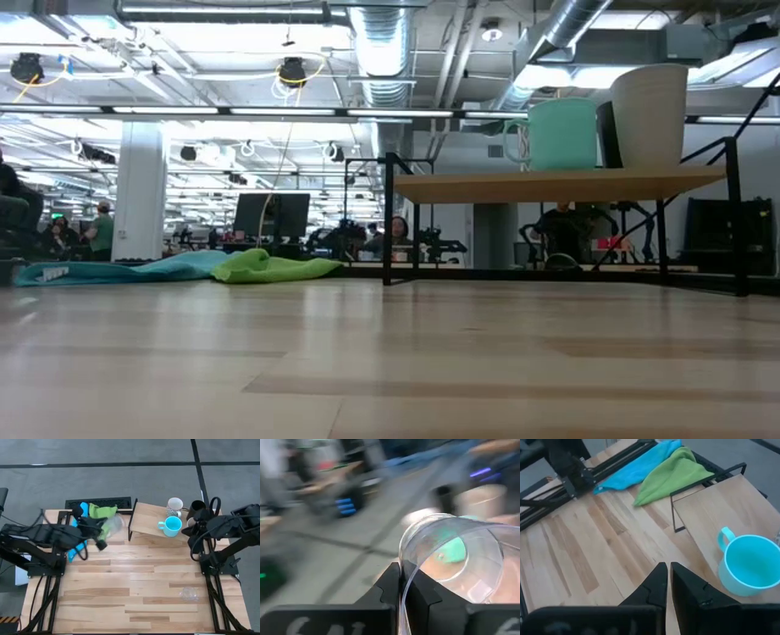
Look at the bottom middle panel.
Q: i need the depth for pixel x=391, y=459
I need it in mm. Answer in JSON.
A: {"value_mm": 4460}
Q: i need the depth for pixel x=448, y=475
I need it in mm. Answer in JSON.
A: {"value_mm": 3580}
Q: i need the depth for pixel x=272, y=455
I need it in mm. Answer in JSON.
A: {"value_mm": 3578}
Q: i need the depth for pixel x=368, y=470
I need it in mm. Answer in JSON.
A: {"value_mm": 4405}
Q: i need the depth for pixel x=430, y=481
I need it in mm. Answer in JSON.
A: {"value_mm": 3676}
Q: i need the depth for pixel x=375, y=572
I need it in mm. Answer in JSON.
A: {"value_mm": 2059}
